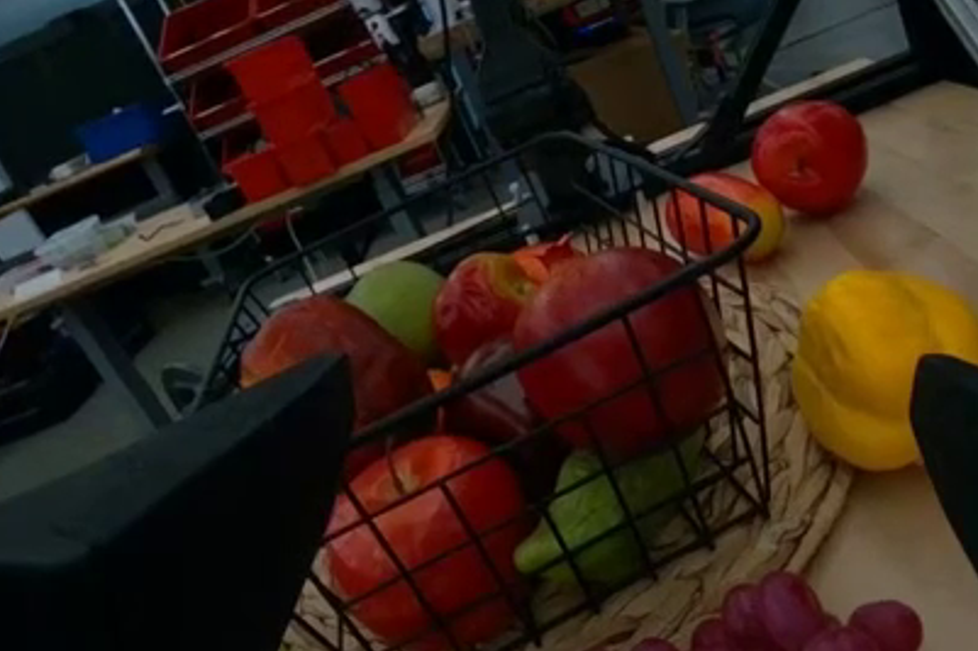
### With the camera held level facing north, which way from centre lies the basket near [723, 486], east or west?
A) west B) east
B)

### If you covered the left half of this photo with your hand, would most of the basket near [723, 486] still be visible?
A) yes B) no
A)

